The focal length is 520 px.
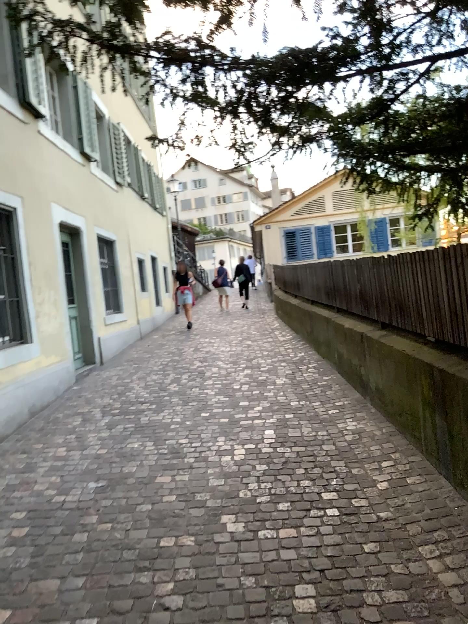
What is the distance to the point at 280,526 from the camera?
9.26 feet

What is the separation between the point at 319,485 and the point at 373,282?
1.93m

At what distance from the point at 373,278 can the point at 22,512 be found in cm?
319

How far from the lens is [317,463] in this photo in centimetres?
362

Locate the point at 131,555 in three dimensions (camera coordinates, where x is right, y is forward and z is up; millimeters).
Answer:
(-518, 2654, -1282)

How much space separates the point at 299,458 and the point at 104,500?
1.37 m

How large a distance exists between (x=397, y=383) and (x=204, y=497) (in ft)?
5.65

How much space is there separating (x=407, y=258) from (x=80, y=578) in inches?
110

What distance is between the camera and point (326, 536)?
8.83 ft

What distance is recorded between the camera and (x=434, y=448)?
3.30 m

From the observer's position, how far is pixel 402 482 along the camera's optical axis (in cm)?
318

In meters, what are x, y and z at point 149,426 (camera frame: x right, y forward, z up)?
(-0.76, 4.71, -1.10)

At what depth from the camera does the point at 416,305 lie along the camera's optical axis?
3.59 m

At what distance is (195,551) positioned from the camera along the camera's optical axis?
2.64m

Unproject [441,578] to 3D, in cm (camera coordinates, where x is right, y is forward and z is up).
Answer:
(92, 229, -120)

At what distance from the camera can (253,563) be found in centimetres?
251

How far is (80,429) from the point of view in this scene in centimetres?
474
